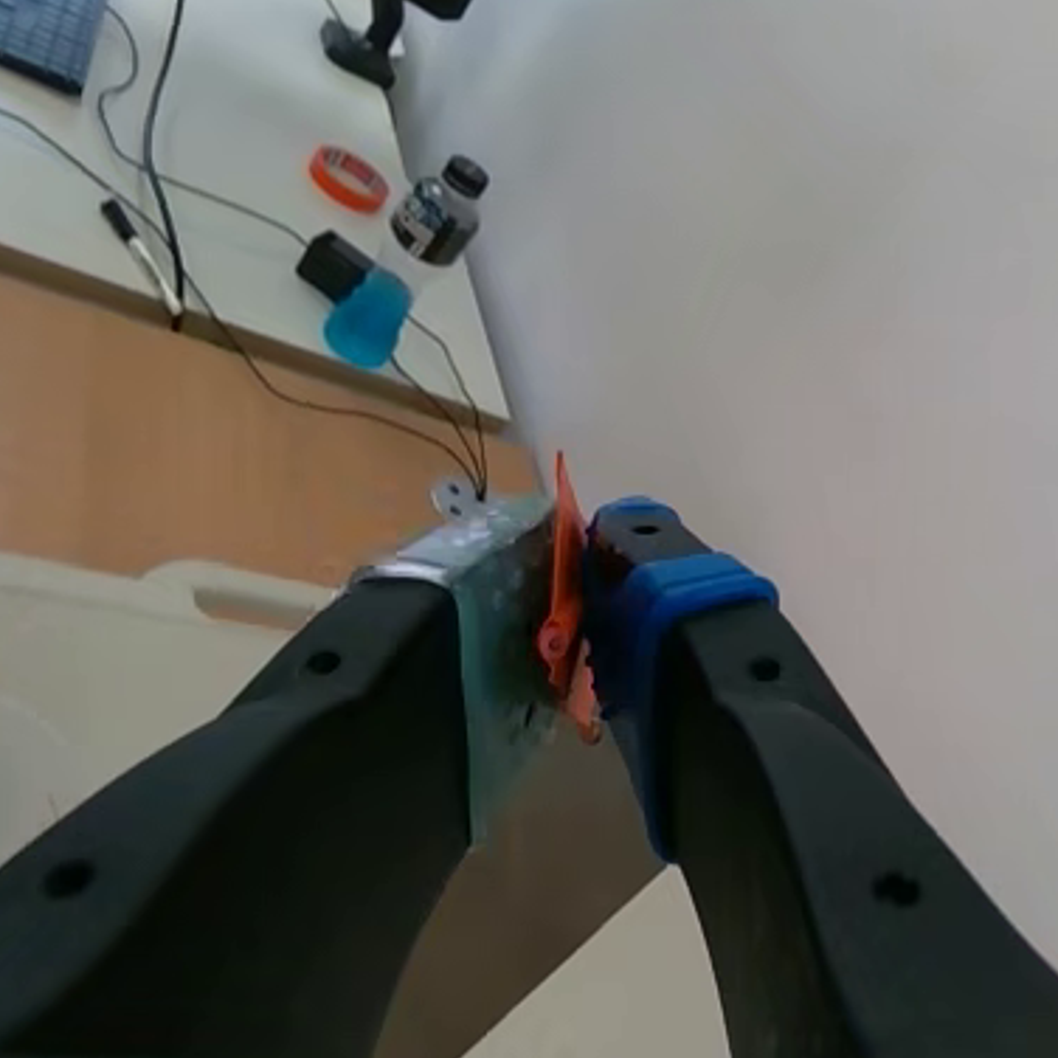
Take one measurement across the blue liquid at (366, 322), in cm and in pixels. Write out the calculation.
Physical size ≈ 9.5 cm
Opposite edges: (347, 361), (391, 273)
Size in pixels = sqrt((391 - 347)^2 + (361 - 273)^2) = 98 px
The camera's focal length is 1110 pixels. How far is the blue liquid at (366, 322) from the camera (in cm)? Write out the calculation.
Depth = focal length * physical size / size in pixels = 1110 * 9.5 / 98 = 107.6 cm
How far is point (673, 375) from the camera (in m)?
1.008
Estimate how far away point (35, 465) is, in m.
0.744
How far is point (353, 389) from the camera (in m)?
1.030
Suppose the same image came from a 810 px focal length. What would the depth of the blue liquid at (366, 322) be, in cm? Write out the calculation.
Depth = focal length * physical size / size in pixels = 810 * 9.5 / 98 = 78.5 cm
